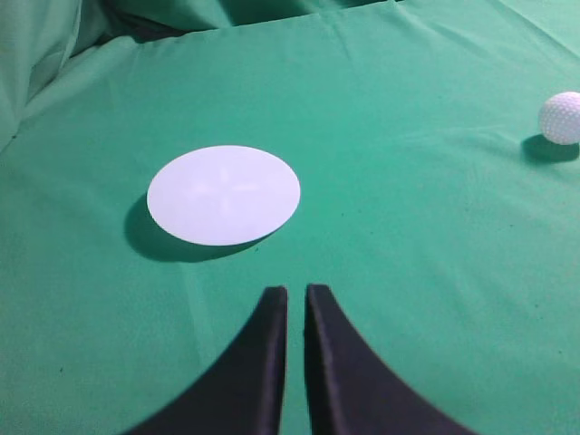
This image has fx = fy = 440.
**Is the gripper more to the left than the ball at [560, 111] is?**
yep

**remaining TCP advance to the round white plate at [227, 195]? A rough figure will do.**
22 cm

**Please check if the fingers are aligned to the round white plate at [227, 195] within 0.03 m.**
nope

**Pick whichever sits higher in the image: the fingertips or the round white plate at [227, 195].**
the round white plate at [227, 195]

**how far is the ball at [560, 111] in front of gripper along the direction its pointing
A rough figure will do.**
23 cm

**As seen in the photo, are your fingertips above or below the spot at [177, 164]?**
below

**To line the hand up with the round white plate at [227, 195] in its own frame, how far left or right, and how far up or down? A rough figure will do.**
left: 5 cm, down: 5 cm

